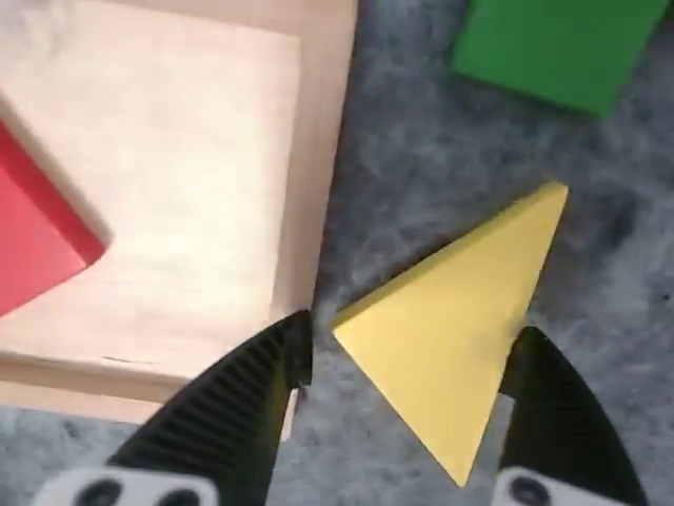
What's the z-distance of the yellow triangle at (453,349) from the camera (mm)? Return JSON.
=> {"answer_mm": 126}
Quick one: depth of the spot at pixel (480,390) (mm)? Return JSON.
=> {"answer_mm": 131}
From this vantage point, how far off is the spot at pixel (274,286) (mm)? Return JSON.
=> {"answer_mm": 124}
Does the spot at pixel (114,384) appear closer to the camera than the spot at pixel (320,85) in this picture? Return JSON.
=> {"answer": false}
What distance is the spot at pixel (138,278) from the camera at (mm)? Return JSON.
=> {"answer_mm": 133}
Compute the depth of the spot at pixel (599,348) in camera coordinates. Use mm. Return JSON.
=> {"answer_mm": 137}
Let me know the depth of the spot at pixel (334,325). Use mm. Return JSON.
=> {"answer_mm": 130}
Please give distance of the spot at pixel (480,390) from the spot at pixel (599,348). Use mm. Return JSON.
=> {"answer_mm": 38}
